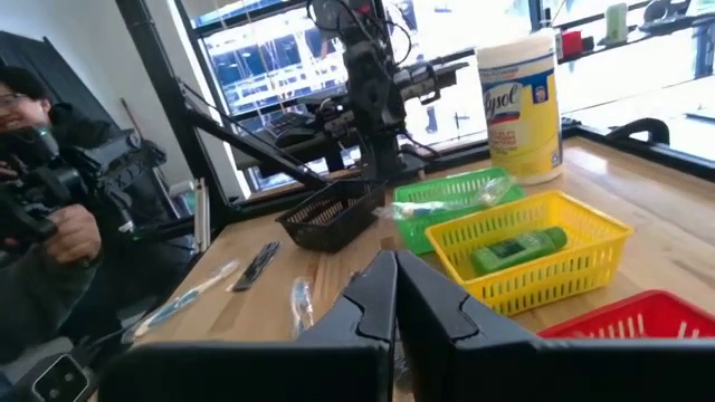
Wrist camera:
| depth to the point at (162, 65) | 62 centimeters |
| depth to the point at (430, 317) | 7 centimeters |
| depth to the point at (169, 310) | 47 centimeters |
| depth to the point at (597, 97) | 312 centimeters |
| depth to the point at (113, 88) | 280 centimeters |
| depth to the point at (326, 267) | 48 centimeters |
